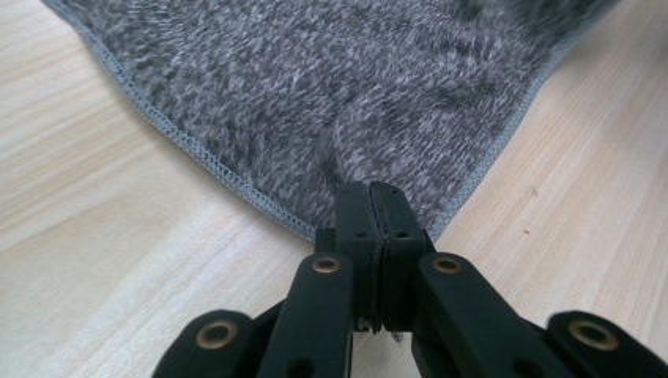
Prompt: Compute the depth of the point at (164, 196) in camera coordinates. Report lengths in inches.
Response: 4.7

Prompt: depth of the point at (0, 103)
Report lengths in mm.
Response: 121

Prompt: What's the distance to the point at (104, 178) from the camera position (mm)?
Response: 118

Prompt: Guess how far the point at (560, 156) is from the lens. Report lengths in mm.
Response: 165

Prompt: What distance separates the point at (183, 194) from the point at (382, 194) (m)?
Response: 0.072

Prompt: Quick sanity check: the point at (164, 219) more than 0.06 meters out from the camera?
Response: yes

